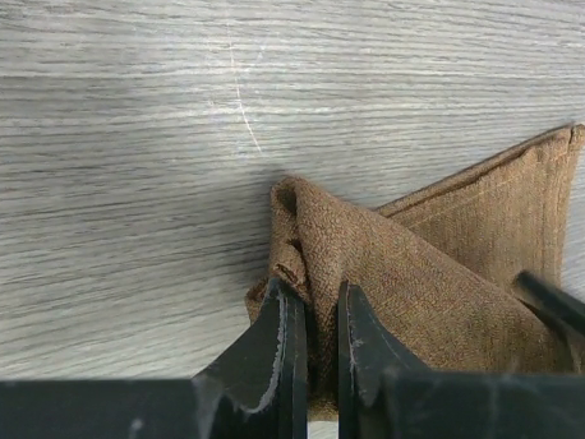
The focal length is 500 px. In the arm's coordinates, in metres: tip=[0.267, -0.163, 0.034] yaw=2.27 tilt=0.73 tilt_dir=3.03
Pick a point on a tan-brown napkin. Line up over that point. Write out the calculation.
Tan-brown napkin: pixel (433, 260)
Spot straight below the gripper: (281, 260)
Gap right in the picture: about 0.050 m
Gap up in the picture: about -0.004 m
Picture right, in the arm's axes = (cos(yaw), sin(yaw)) = (cos(2.27), sin(2.27)) = (-0.644, 0.765)
Picture up, in the arm's axes = (-sin(yaw), cos(yaw)) = (-0.765, -0.644)
Move = gap right * picture right + gap up * picture up = 0.050 * (-0.644, 0.765) + (-0.004) * (-0.765, -0.644) = (-0.029, 0.041) m
New position = tip + move = (0.267, -0.163) + (-0.029, 0.041) = (0.238, -0.122) m
Length of the move = sqrt((-0.029)^2 + 0.041^2) = 0.050 m
Lined up before the move (within 0.02 m)? 0.050 >= 0.02, so no
